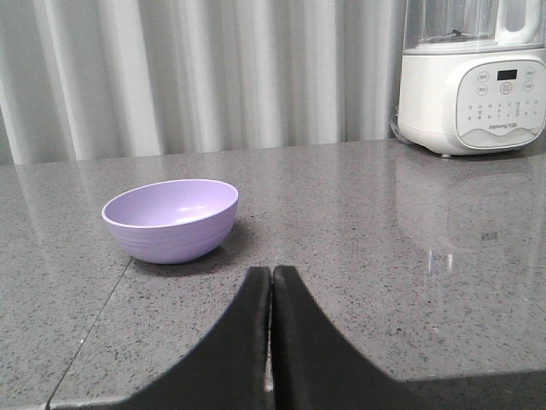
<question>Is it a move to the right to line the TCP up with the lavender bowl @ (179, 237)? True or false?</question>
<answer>false</answer>
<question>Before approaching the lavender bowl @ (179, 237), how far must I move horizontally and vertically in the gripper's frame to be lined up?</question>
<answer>8.0 cm to the left, 10.2 cm down</answer>
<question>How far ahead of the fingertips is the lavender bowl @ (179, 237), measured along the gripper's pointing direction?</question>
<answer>about 23.6 cm</answer>
